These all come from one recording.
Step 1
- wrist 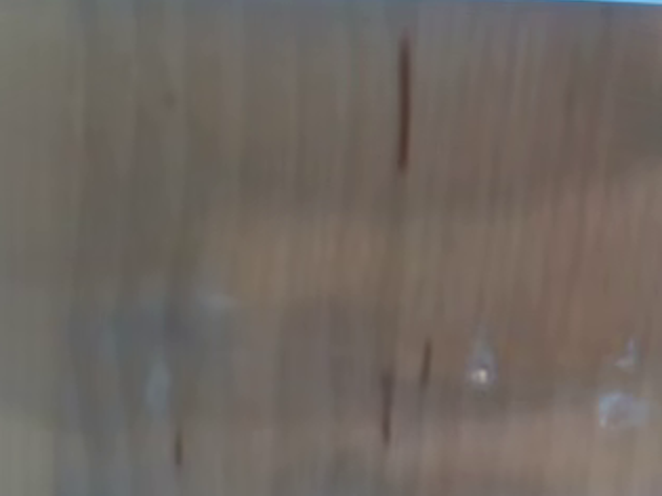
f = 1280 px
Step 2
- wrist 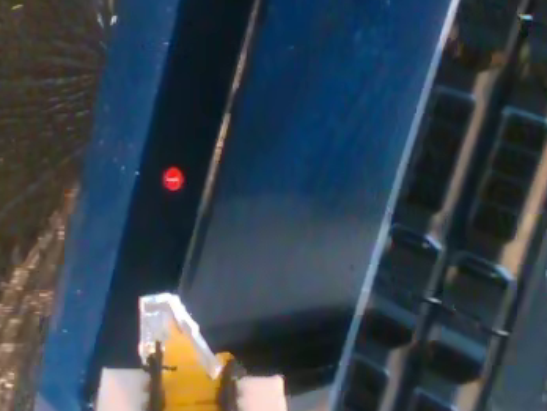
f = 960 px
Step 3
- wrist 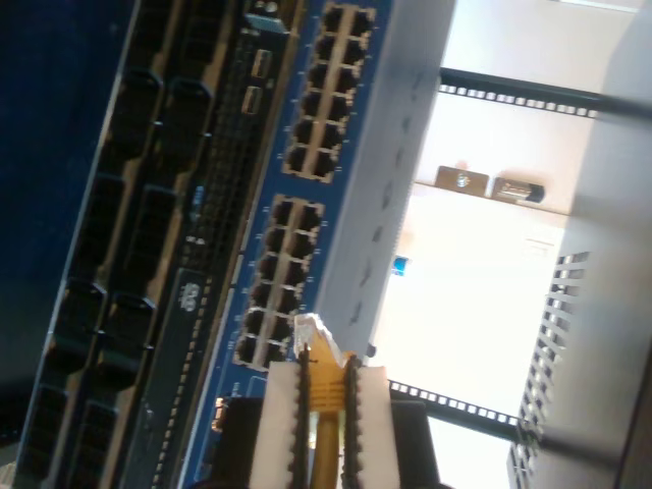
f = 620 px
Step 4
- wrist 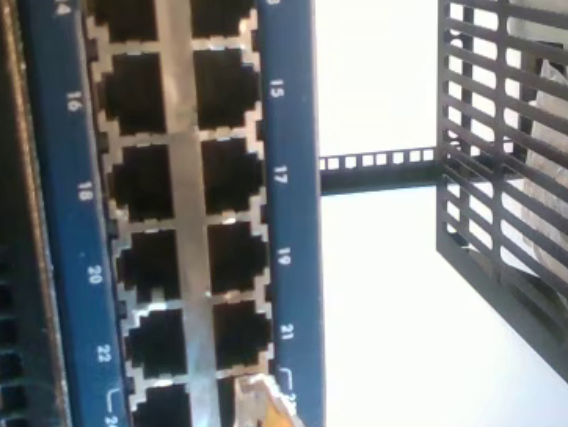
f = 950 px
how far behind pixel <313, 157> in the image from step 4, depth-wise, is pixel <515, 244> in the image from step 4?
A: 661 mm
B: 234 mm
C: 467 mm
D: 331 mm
D
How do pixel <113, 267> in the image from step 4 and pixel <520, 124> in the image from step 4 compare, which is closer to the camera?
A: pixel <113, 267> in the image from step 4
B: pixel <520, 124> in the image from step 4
A
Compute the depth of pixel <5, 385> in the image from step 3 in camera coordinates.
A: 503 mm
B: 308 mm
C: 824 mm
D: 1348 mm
A
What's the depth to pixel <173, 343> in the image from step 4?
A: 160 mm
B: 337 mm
A
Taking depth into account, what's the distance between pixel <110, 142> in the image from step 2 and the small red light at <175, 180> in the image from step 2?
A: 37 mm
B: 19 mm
A
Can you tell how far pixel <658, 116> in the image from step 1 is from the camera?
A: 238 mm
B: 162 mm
B
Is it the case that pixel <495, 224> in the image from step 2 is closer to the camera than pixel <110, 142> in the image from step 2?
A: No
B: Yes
B
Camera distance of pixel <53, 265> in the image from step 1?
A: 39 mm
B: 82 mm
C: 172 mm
C
